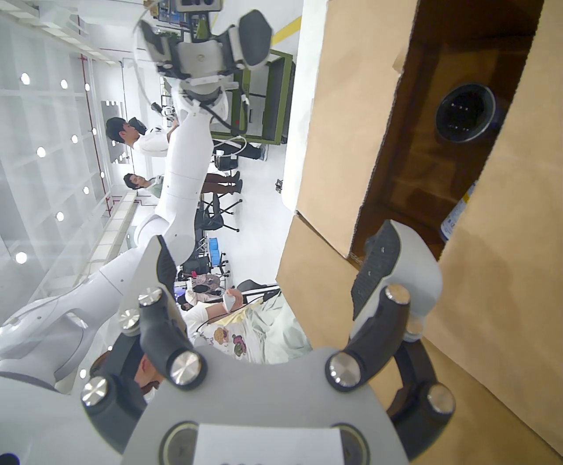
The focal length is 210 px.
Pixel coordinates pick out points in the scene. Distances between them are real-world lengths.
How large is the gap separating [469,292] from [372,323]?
0.289 ft

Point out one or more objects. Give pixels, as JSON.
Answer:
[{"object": "box", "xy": [343, 131]}]

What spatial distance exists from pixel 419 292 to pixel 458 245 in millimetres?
65

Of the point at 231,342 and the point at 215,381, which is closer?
the point at 215,381

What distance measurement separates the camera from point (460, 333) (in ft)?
0.370

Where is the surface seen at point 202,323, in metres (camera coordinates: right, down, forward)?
(-0.348, 0.478, 1.012)

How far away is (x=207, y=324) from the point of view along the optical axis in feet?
3.327

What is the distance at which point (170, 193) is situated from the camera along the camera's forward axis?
1.387 feet

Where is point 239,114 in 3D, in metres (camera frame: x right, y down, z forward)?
(-0.274, -0.874, 1.638)

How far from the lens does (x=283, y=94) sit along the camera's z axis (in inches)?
61.69

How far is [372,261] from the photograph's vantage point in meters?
0.091

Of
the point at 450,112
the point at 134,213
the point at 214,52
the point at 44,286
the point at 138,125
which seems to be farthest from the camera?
the point at 134,213

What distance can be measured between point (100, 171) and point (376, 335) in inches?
289.69

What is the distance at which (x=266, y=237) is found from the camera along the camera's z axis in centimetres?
250.4

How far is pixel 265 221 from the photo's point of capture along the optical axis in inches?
97.82

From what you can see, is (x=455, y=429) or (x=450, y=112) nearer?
(x=455, y=429)

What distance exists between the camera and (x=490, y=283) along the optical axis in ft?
0.325

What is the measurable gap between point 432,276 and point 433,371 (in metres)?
0.032
